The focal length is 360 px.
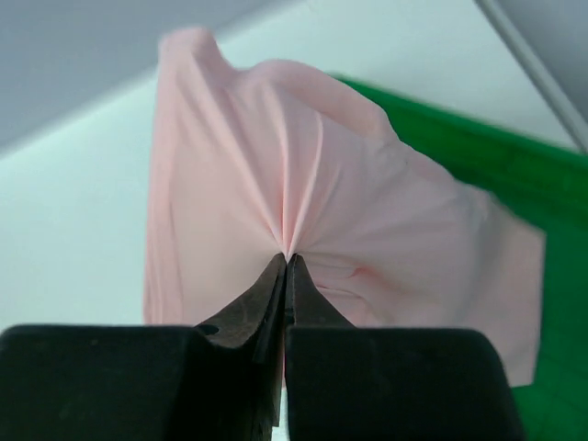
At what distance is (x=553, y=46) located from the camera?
38.6 cm

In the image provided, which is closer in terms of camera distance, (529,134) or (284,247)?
(284,247)

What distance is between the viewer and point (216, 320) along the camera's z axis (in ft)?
0.268

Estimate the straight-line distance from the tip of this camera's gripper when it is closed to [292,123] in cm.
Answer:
5.8

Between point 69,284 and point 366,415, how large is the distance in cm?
51.7

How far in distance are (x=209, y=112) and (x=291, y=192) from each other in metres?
0.053

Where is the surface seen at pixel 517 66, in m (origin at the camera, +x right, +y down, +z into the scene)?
(0.226, -0.159, 0.372)

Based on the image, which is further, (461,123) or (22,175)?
(22,175)

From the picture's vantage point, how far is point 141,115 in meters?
0.490

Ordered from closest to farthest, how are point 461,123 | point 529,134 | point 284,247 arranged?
1. point 284,247
2. point 461,123
3. point 529,134

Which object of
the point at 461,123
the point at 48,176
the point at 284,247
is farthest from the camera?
the point at 48,176

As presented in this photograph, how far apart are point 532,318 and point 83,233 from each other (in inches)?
20.01

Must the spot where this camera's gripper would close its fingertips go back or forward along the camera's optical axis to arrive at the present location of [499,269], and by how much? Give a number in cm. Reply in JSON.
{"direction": "forward", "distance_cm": 15.8}

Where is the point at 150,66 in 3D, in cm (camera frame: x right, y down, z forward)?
(-21.0, -21.1, 49.7)

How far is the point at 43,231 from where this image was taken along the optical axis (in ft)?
1.580

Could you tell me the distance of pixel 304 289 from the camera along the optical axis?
0.337ft

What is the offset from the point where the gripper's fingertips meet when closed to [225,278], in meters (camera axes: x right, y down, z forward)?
(-0.027, 0.007, 0.003)

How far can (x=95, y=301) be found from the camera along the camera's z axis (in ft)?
1.415

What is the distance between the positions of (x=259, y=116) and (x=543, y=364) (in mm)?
312

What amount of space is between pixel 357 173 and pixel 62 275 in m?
0.453

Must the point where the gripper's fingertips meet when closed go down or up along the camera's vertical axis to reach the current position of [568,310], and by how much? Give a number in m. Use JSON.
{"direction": "down", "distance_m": 0.059}

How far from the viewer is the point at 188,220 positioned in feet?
0.530

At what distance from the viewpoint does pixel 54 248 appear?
1.540 ft

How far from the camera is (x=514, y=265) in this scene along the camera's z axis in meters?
0.311

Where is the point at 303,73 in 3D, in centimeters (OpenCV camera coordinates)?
(0.1, -6.5, 16.0)

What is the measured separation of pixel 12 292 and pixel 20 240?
7.1 cm

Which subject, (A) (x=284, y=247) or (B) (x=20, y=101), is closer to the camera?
(A) (x=284, y=247)
